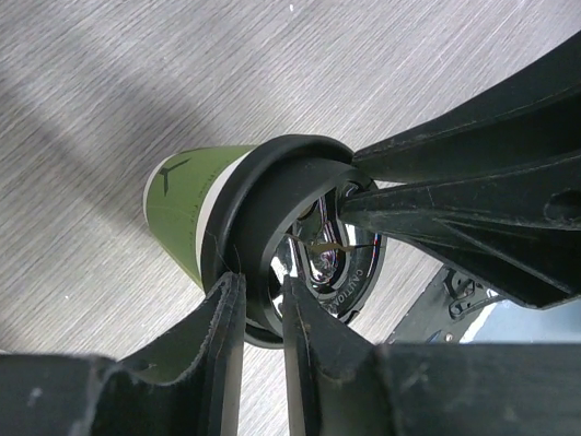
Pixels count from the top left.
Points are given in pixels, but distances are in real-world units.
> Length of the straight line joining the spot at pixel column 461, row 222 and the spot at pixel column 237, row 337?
8.2 centimetres.
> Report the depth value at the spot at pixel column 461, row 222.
14.3 centimetres.
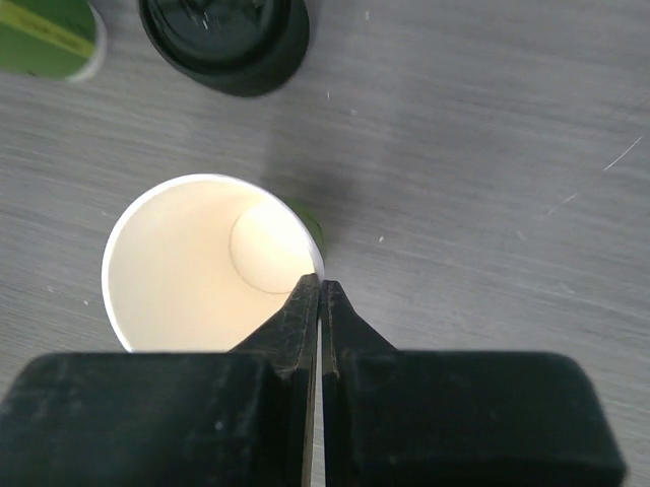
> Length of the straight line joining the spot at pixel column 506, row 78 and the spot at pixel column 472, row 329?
17.3 centimetres.
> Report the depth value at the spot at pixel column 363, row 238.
28.8 centimetres.
